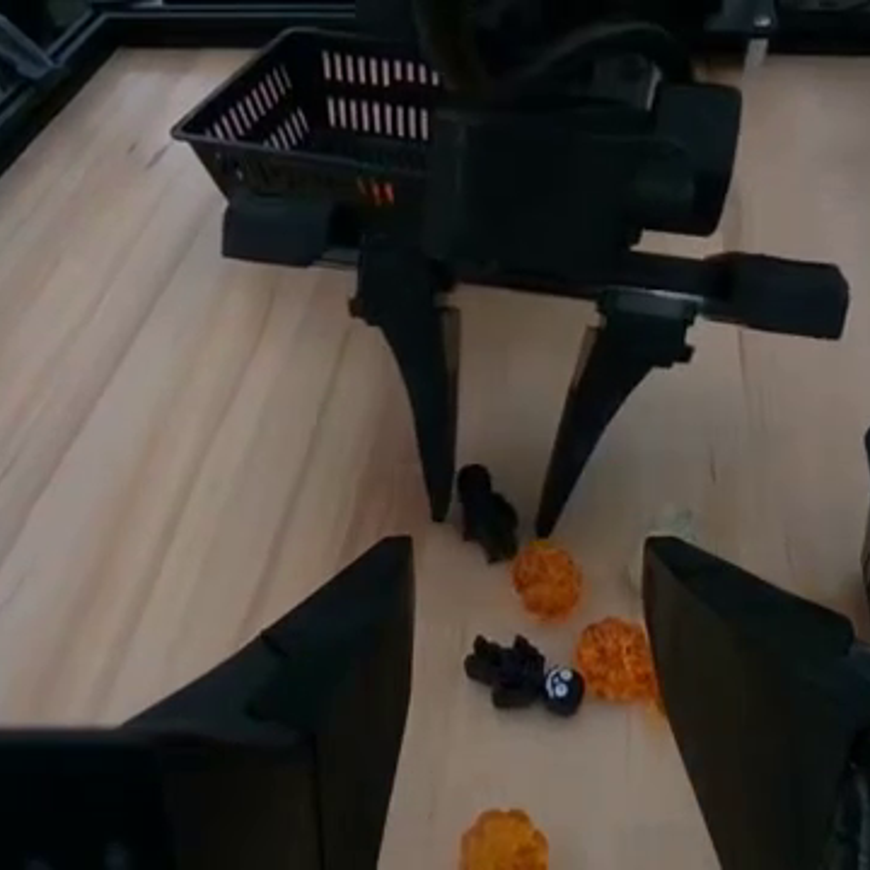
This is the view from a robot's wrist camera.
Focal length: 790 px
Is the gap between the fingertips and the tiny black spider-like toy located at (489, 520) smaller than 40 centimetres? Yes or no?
Yes.
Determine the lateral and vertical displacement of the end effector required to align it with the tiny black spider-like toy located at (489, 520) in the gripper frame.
Left: 0.6 centimetres / down: 5.8 centimetres.
